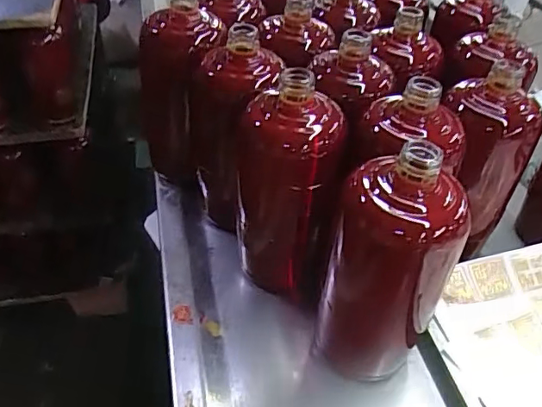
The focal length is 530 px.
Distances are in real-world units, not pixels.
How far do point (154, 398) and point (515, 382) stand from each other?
90.5 centimetres

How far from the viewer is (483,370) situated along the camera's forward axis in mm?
417

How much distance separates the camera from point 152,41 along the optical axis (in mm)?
507

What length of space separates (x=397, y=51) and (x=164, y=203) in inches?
10.84

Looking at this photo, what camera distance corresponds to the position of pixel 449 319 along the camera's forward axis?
1.443 ft

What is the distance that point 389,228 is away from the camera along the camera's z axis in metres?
0.325

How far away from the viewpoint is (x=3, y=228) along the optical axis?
1.105 meters

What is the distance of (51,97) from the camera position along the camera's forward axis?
0.917m

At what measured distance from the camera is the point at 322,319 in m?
0.422

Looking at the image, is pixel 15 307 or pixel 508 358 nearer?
pixel 508 358

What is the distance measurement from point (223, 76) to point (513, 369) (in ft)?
1.082

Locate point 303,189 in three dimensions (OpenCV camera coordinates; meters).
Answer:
(0.025, -0.011, 0.402)

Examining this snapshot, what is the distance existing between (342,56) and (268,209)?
141 mm

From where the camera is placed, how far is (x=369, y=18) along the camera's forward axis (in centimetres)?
57.9

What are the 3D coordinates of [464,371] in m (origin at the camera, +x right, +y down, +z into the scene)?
(0.149, 0.129, 0.413)

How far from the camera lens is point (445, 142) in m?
0.388

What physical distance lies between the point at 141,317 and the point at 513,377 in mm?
956

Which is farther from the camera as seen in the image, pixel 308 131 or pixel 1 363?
pixel 1 363

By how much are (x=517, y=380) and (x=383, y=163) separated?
21.1 centimetres

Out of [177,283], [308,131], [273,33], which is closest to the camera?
[308,131]

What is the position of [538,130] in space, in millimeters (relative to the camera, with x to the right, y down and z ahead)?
(216, -59, 435)

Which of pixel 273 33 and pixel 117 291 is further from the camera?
pixel 117 291

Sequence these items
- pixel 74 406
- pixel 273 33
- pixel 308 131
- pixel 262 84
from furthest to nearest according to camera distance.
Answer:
1. pixel 74 406
2. pixel 273 33
3. pixel 262 84
4. pixel 308 131
